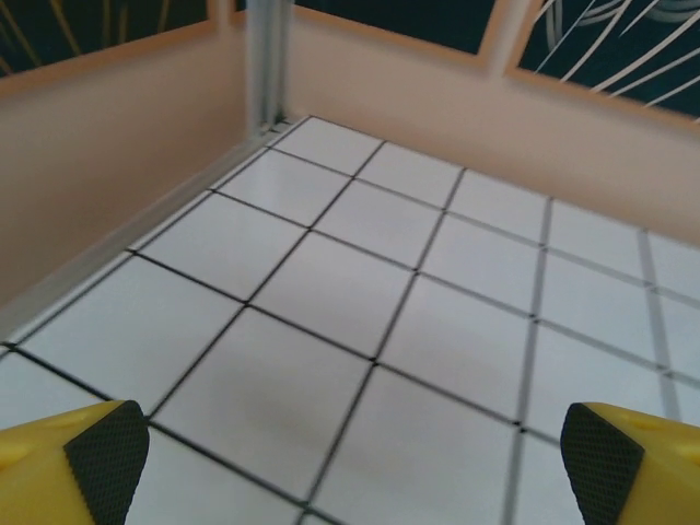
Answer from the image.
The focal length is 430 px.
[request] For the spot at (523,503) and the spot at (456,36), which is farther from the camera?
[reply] the spot at (456,36)
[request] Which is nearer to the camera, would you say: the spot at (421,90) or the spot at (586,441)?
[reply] the spot at (586,441)
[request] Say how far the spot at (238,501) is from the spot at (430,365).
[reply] about 14.4 cm
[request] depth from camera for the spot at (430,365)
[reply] about 29.3 cm
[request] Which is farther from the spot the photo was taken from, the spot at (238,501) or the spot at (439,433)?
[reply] the spot at (439,433)
